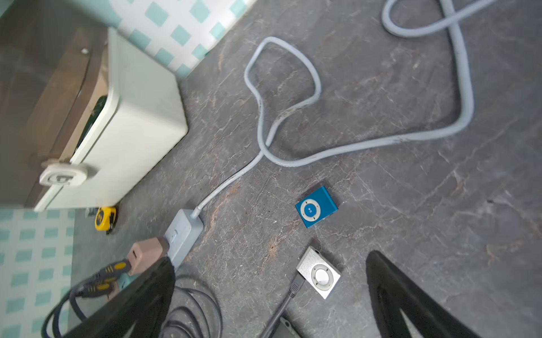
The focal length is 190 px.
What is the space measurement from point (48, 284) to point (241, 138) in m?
0.779

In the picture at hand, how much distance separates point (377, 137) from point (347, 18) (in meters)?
0.156

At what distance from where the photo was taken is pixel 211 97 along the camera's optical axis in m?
0.360

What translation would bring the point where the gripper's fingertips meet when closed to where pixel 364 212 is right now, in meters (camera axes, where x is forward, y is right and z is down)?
(0.099, 0.100, -0.004)

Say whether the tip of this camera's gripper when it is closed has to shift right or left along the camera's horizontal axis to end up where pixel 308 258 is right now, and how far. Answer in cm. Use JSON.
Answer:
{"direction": "right", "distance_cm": 4.4}

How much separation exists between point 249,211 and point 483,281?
22.8cm

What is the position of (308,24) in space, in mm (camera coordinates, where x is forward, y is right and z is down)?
(274, 61, -188)

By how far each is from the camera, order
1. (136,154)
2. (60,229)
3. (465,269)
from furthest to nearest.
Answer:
(60,229)
(136,154)
(465,269)

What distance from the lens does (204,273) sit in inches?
11.44

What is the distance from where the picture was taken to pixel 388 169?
0.624 ft

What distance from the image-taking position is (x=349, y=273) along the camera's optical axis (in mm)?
192

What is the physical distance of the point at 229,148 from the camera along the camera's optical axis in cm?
31.1

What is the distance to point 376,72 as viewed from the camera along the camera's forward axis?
21.3cm

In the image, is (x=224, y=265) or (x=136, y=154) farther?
(x=136, y=154)

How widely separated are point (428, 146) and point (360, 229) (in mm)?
97

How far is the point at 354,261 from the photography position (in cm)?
19.1

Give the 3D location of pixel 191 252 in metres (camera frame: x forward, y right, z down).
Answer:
(0.313, -0.125, 0.137)

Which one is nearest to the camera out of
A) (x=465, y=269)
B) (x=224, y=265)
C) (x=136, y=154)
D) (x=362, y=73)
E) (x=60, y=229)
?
(x=465, y=269)

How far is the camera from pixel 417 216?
17.2 centimetres

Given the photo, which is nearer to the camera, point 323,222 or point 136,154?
point 323,222

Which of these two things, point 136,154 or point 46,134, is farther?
point 136,154

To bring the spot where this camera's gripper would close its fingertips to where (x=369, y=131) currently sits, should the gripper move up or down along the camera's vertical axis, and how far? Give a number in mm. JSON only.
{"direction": "up", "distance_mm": 84}

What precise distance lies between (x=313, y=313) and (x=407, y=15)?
0.317m

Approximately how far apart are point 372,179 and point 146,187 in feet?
1.444

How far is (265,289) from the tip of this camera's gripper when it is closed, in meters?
0.169

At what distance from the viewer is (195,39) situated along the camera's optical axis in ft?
1.327

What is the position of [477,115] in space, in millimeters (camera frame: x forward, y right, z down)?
(163, 182, -38)
